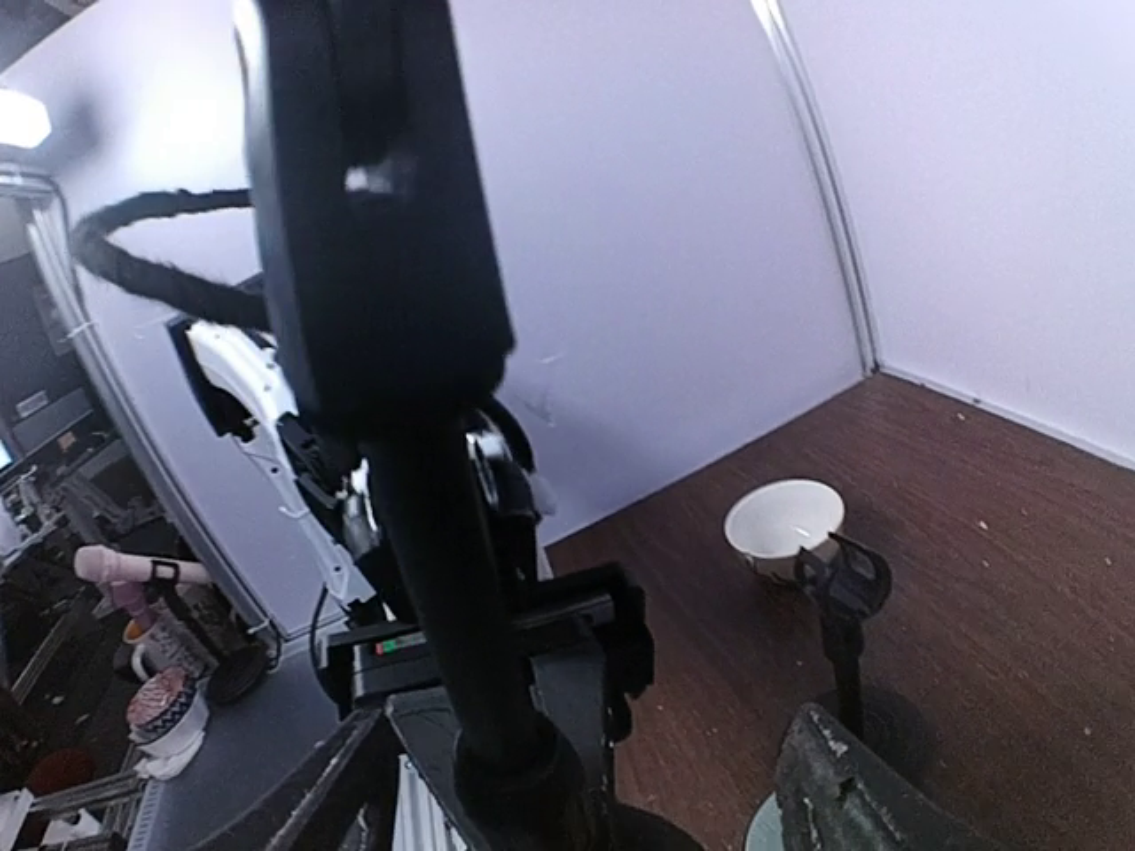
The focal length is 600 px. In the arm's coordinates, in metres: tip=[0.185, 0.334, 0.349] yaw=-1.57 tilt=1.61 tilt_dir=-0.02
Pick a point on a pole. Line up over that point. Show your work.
Pole: pixel (453, 584)
Where the gripper would land: below the image
Error right in the image: about 0.002 m
Error up in the image: about -0.014 m, after correcting for the viewing angle (in raw pixels, the point is above the landing spot)
Image right, in the arm's axes = (cos(yaw), sin(yaw)) = (cos(-1.57), sin(-1.57)) = (0.001, -1.000)
Image up, in the arm's axes = (-sin(yaw), cos(yaw)) = (1.000, 0.001)
Move = error right * image right + error up * image up = 0.002 * (0.001, -1.000) + (-0.014) * (1.000, 0.001) = (-0.014, -0.002) m
Target = tip + move = (0.185, 0.334) + (-0.014, -0.002) = (0.171, 0.332) m
Length of the move = sqrt((-0.014)^2 + (-0.002)^2) = 0.014 m
Lined up before moving (within 0.02 m)? 0.014 < 0.02, so yes
